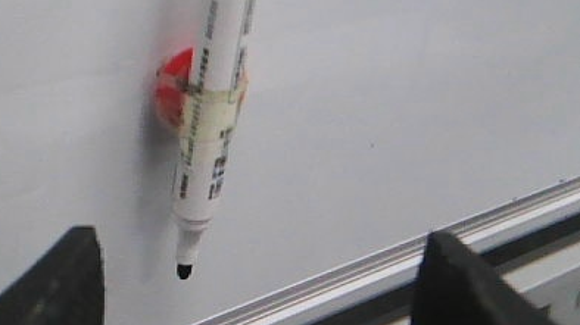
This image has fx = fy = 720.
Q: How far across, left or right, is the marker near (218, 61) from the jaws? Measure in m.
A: Should be 0.010 m to the left.
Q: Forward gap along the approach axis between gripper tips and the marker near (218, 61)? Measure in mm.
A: About 92 mm along the axis.
